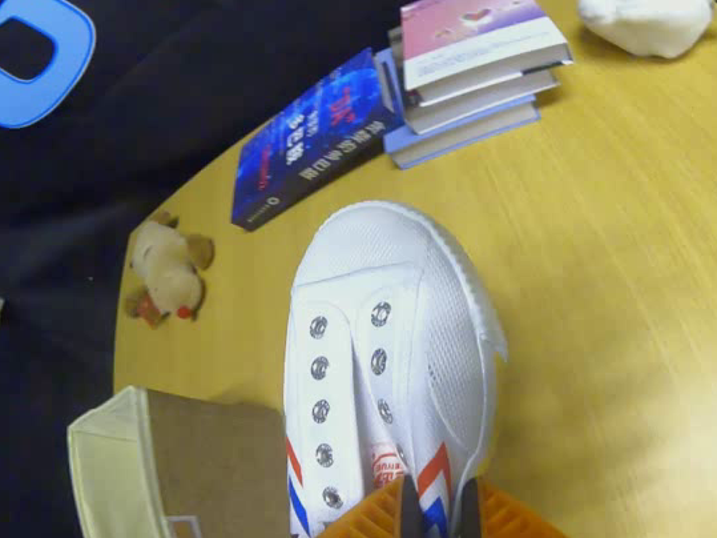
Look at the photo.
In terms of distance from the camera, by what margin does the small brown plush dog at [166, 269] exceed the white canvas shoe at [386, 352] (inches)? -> 17.8
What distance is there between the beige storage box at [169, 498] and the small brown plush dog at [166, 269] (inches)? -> 16.2
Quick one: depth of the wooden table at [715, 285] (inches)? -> 9.4
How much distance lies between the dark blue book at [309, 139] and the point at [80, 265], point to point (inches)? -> 34.6
